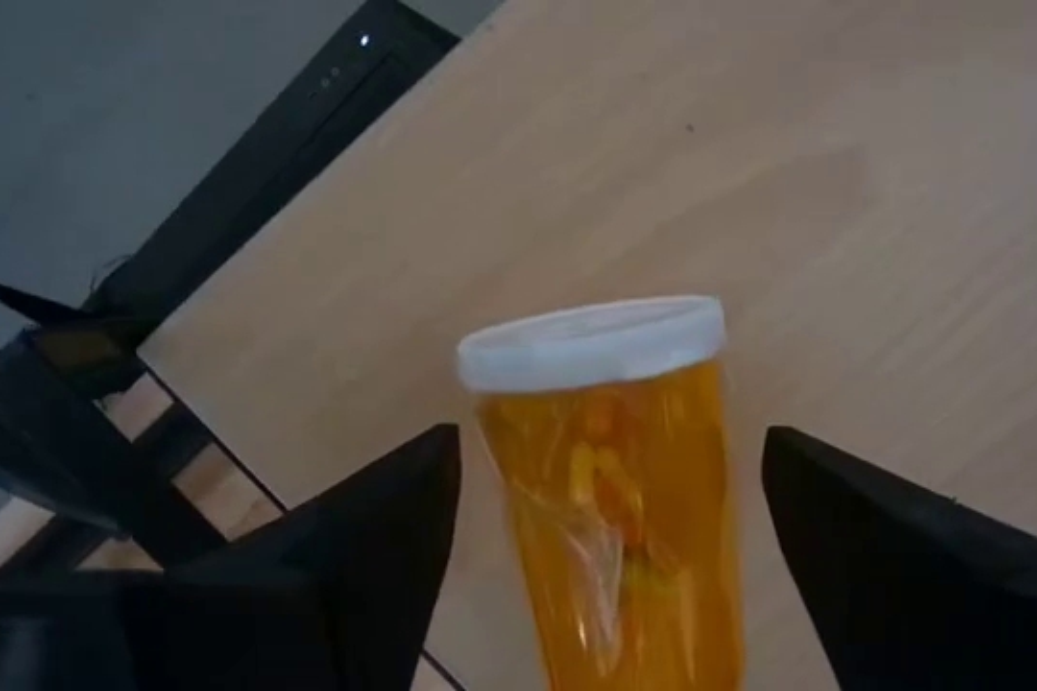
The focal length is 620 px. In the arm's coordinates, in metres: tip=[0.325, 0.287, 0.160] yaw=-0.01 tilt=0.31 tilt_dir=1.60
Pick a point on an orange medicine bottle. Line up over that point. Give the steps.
Orange medicine bottle: pixel (611, 519)
Spot straight below the gripper: (624, 458)
Error right in the picture ≈ -0.003 m
Error up in the picture ≈ -0.011 m
Picture right, in the arm's axes = (cos(yaw), sin(yaw)) = (cos(-0.01), sin(-0.01)) = (1.000, -0.010)
Picture up, in the arm's axes = (-sin(yaw), cos(yaw)) = (0.010, 1.000)
Move = error right * picture right + error up * picture up = -0.003 * (1.000, -0.010) + (-0.011) * (0.010, 1.000) = (-0.003, -0.011) m
New position = tip + move = (0.325, 0.287) + (-0.003, -0.011) = (0.322, 0.276) m
Distance to move = sqrt((-0.003)^2 + (-0.011)^2) = 0.011 m
Lined up to begin with (within 0.02 m)? 0.011 < 0.02, so yes
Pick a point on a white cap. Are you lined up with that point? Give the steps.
White cap: pixel (592, 346)
Spot straight below the gripper: (624, 458)
Error right in the picture ≈ -0.006 m
Error up in the picture ≈ 0.020 m
Picture right, in the arm's axes = (cos(yaw), sin(yaw)) = (cos(-0.01), sin(-0.01)) = (1.000, -0.010)
Picture up, in the arm's axes = (-sin(yaw), cos(yaw)) = (0.010, 1.000)
Move = error right * picture right + error up * picture up = -0.006 * (1.000, -0.010) + 0.020 * (0.010, 1.000) = (-0.006, 0.020) m
New position = tip + move = (0.325, 0.287) + (-0.006, 0.020) = (0.319, 0.307) m
Distance to move = sqrt((-0.006)^2 + 0.020^2) = 0.021 m
Lined up (within 0.02 m)? 0.021 >= 0.02, so no
